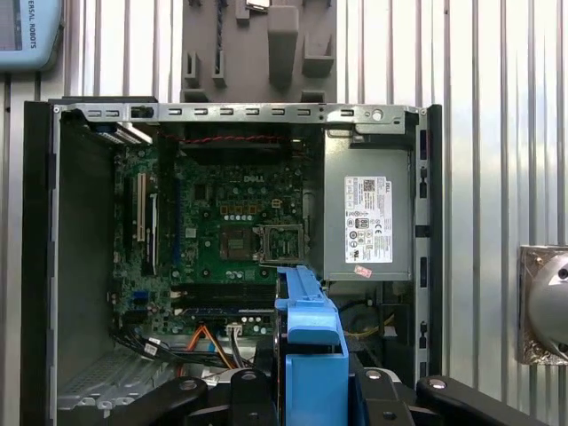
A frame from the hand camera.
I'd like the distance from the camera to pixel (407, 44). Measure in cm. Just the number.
48.5
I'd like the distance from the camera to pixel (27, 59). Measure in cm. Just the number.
44.0
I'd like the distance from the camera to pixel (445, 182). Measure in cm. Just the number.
48.1
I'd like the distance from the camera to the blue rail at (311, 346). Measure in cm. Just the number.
12.3
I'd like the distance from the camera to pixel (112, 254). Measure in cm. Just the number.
44.5
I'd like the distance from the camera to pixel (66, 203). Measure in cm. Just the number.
32.0
